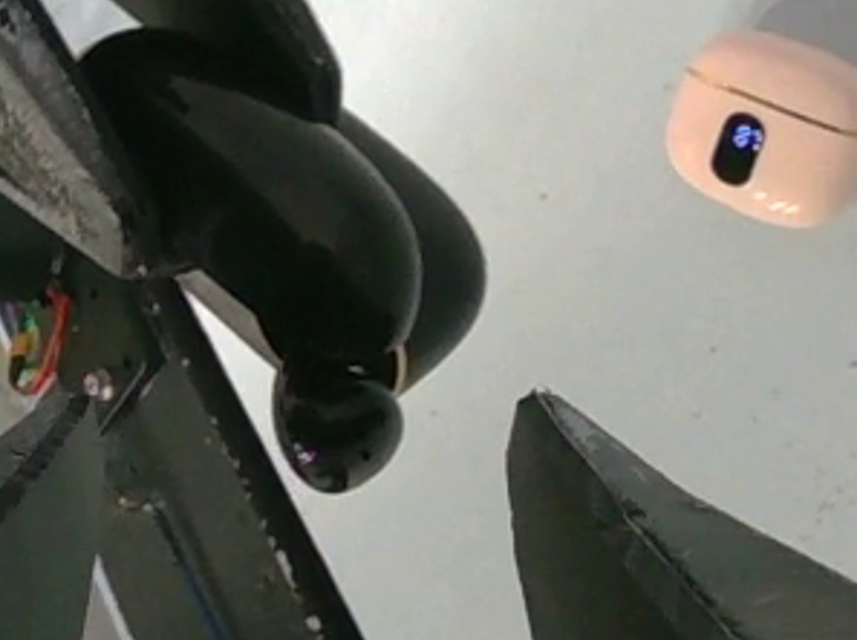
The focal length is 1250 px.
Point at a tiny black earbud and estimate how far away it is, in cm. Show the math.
Pixel: (339, 410)
Opposite edges: (275, 426), (402, 426)
Size in pixels = 402 - 275 = 127 px
True size: about 1.4 cm
Depth = focal length * true size / size in pixels = 1250 * 1.4 / 127 = 13.8 cm
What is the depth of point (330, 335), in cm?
13.4
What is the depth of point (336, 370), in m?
0.135
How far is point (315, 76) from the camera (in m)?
0.144
